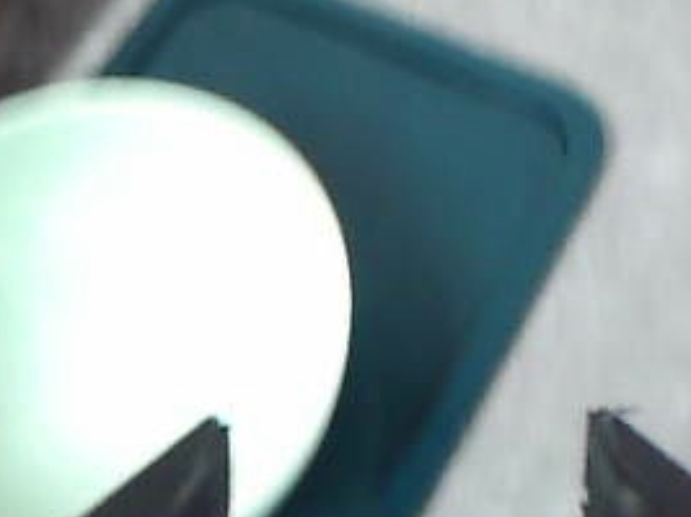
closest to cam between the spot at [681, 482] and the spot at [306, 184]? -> spot at [681, 482]
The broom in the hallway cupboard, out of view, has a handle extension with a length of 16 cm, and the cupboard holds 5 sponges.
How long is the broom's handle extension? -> 16 cm
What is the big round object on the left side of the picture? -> It is a pale, whitish-green round dish, like a bowl or plate.
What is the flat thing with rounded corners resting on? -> A light grey surface
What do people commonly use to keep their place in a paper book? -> A bookmark
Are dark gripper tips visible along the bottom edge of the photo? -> Yes, dark tips show at the bottom left and bottom right.
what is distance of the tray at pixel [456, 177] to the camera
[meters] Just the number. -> 0.364
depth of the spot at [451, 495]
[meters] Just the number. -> 0.328
